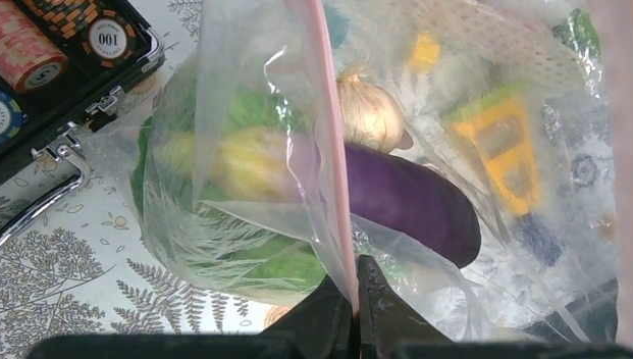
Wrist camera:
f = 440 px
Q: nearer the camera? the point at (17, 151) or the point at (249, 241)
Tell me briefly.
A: That's the point at (249, 241).
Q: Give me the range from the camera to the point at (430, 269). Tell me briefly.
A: 11.7 cm from the camera.
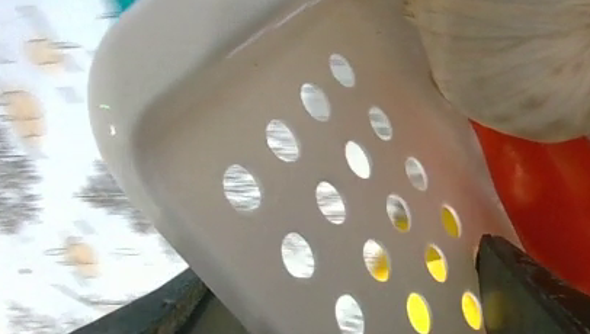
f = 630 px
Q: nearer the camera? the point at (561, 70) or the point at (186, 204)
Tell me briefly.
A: That's the point at (186, 204).
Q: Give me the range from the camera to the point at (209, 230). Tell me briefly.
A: 10.3 cm from the camera.
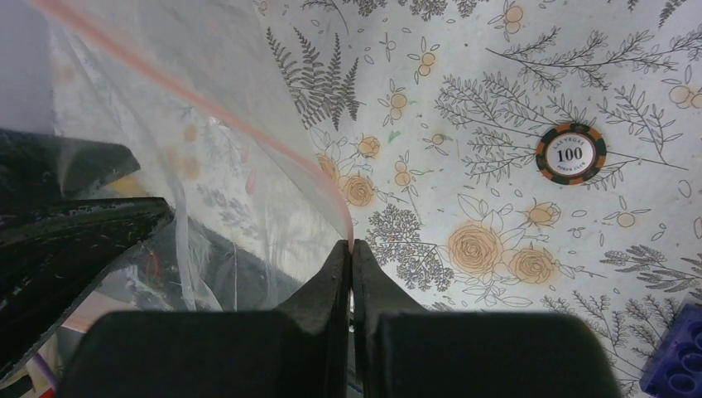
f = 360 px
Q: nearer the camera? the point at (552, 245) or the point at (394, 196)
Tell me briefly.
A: That's the point at (552, 245).
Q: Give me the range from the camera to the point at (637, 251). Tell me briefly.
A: 22.5 cm from the camera.
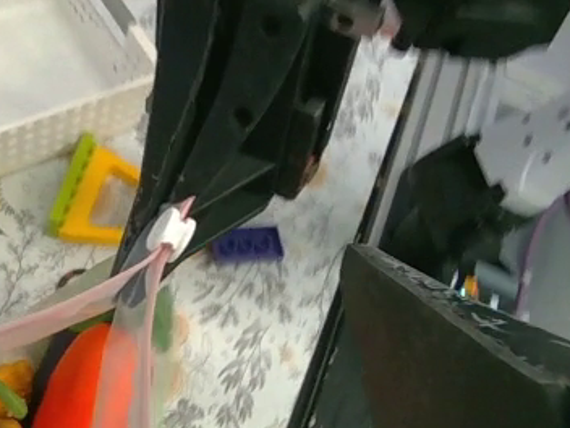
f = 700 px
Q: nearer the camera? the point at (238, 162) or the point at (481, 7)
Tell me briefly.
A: That's the point at (238, 162).
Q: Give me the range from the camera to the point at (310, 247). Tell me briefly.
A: 66.3 cm from the camera.
